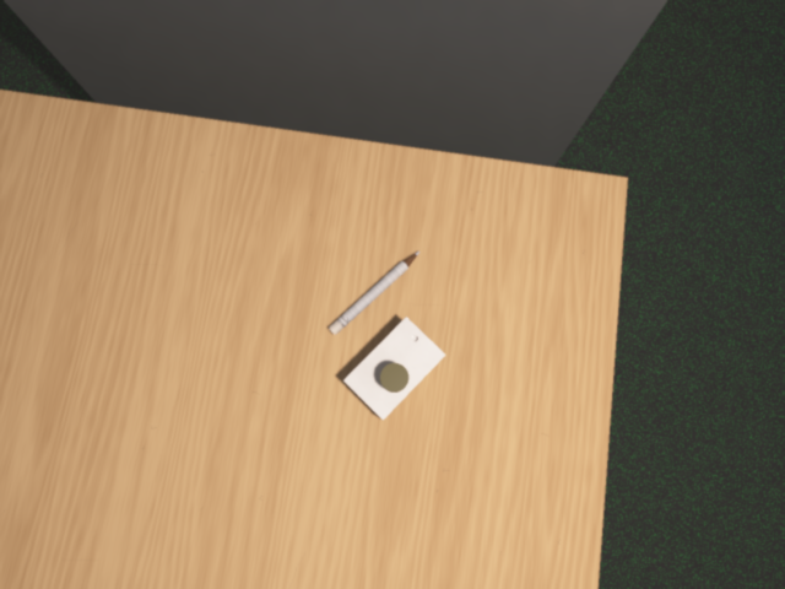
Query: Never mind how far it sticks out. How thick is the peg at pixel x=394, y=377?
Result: ~3.2 centimeters.
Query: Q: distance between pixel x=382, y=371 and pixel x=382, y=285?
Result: ~12.4 centimeters.
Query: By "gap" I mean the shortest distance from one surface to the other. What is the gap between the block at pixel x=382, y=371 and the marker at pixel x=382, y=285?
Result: ~4.6 centimeters.
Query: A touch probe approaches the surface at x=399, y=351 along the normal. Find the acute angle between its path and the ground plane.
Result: ~90 deg.
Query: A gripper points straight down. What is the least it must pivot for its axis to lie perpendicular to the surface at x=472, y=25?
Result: ~90 deg.
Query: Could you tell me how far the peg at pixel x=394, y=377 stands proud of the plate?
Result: ~2.7 centimeters.
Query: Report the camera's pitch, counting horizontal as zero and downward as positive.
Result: ~79 deg.
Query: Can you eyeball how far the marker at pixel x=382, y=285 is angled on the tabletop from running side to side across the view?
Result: ~43 deg.
